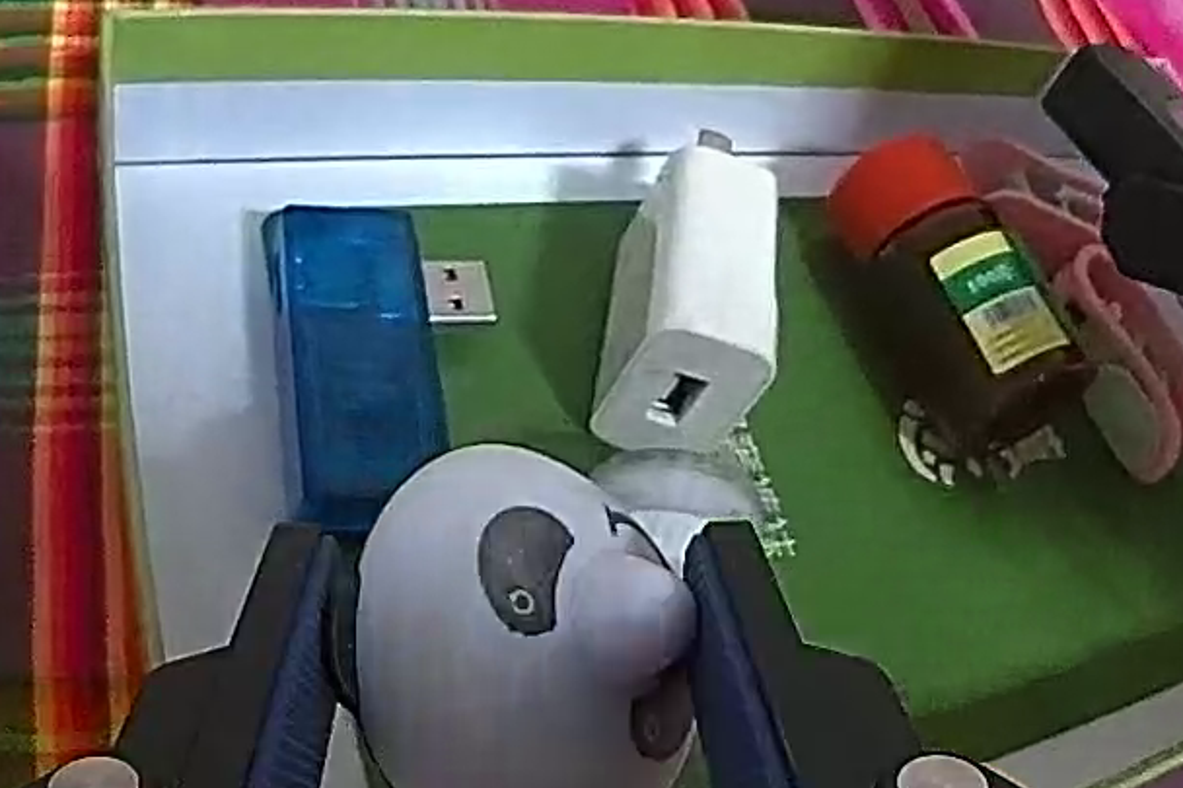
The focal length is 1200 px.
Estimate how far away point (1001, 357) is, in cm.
18.8
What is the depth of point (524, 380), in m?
0.193
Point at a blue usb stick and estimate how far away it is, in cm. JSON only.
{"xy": [358, 370], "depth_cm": 16.8}
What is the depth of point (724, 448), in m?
0.194
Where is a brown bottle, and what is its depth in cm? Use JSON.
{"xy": [952, 300], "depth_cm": 19.5}
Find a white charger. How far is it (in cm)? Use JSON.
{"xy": [693, 273], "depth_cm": 17.3}
